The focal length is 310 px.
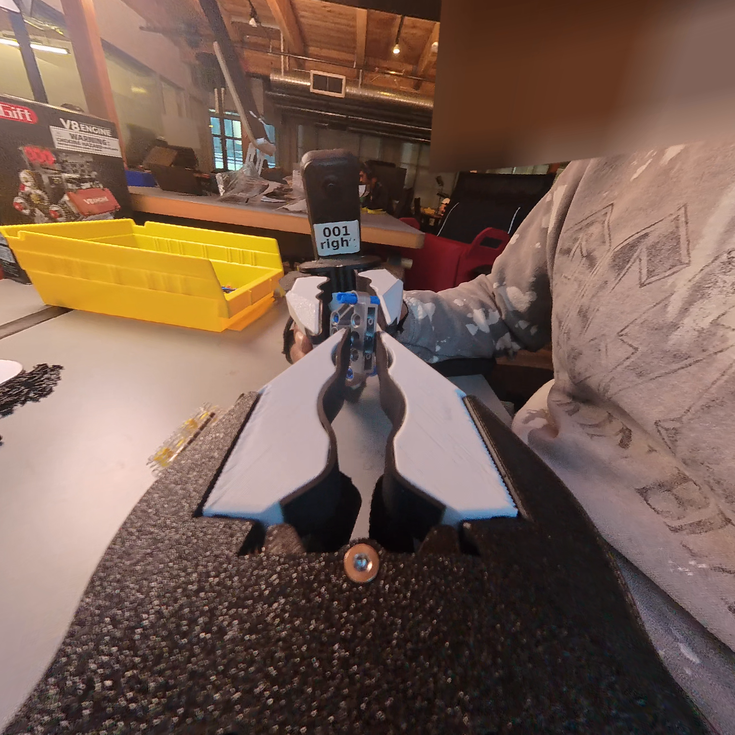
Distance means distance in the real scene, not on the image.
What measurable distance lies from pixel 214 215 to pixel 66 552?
63.5 centimetres

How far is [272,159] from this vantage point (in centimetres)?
380.6

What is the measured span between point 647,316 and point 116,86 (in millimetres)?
5834

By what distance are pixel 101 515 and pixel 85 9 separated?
476.4 centimetres

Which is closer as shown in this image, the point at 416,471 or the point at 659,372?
the point at 416,471

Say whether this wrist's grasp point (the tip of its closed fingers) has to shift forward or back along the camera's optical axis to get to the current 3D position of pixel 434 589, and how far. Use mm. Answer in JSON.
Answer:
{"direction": "back", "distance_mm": 104}

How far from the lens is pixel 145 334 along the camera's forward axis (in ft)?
1.331

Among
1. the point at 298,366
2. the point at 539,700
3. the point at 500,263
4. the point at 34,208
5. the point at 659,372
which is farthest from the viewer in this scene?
the point at 34,208

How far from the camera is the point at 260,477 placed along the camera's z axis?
0.231 feet

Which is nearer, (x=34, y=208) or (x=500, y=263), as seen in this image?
(x=500, y=263)

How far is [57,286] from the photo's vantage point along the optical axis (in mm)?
423

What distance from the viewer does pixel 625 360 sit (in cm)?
18.4

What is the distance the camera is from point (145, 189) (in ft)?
2.585

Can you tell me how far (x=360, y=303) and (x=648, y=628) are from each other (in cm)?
22.8

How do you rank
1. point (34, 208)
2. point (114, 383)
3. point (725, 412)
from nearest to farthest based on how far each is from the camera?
point (725, 412), point (114, 383), point (34, 208)

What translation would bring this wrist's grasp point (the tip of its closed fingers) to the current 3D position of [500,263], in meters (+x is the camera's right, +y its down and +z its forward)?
(0.159, -0.110, 0.218)

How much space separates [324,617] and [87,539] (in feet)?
0.703

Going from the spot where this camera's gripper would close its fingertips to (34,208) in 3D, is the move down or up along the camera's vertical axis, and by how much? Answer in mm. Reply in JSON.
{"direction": "up", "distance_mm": 233}

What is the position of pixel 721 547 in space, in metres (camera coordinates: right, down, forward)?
(0.164, 0.084, 0.143)

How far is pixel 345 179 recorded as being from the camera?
247 millimetres

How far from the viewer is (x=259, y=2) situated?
4637 millimetres

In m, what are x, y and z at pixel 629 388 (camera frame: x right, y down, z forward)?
(0.154, 0.012, 0.181)

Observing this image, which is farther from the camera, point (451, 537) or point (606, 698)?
point (451, 537)

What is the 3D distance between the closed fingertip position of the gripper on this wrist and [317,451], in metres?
0.084

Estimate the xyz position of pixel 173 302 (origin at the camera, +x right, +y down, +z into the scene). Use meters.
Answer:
(-0.260, -0.087, 0.413)

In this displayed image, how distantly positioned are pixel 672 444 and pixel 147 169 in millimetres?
1170

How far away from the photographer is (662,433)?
16.2 centimetres
